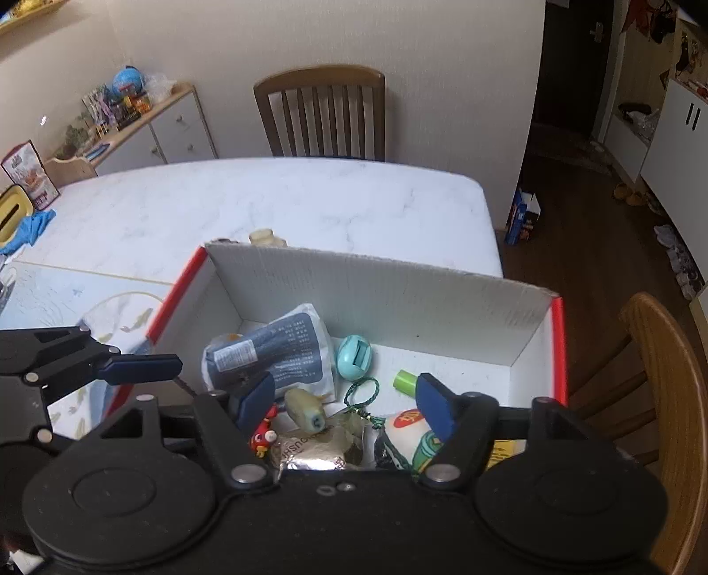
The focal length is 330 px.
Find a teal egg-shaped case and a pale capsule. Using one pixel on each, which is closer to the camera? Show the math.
Teal egg-shaped case: at (355, 358), depth: about 27.9 cm
Pale capsule: at (305, 409), depth: about 22.6 cm
Depths: 22.6 < 27.9
Closer to the camera: pale capsule
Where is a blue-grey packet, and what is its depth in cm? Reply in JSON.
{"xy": [283, 349], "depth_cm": 25.3}
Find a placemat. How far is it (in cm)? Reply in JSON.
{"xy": [66, 301], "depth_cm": 39.9}
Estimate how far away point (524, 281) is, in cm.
125.9
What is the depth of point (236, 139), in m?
1.244
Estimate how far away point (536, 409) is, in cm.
8.1
